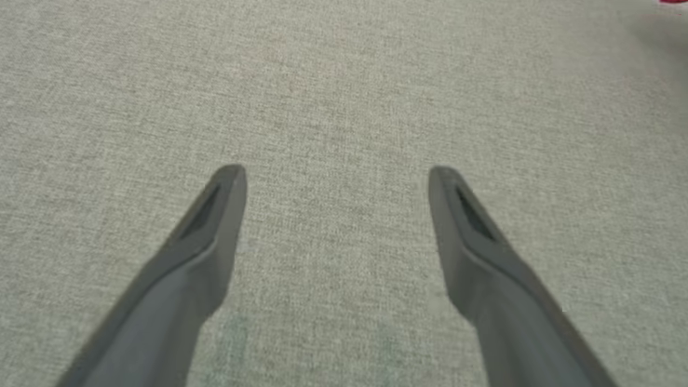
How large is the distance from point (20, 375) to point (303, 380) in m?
0.08

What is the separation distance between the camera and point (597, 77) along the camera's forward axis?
258mm

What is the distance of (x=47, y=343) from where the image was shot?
129 millimetres

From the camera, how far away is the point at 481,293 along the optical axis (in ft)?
0.26

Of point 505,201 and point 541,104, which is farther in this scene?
point 541,104

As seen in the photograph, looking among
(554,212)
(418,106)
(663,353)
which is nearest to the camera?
(663,353)

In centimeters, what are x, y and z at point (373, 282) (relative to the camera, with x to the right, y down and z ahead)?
(1.1, 3.0, 16.0)

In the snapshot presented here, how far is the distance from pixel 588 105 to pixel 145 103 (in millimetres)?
220

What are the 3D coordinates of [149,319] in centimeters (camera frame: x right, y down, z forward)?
(-3.0, 1.9, 7.0)

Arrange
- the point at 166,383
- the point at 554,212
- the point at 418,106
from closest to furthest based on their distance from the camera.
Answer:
1. the point at 166,383
2. the point at 554,212
3. the point at 418,106

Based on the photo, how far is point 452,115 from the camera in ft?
0.70

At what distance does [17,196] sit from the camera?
0.488 feet

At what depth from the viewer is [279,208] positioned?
167mm

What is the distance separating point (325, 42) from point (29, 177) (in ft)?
0.48

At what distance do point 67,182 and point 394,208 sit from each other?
119 mm

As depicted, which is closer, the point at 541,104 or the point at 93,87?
the point at 93,87

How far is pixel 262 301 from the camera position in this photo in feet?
0.49

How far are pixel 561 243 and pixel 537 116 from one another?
0.236 ft

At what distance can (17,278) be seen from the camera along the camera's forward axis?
0.444 feet

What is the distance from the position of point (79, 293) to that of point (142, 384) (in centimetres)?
8.9

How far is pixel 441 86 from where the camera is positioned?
8.85 inches

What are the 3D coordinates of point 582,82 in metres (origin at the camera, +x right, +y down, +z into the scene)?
(0.134, -0.063, 0.252)

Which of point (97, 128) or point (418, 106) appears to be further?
point (418, 106)
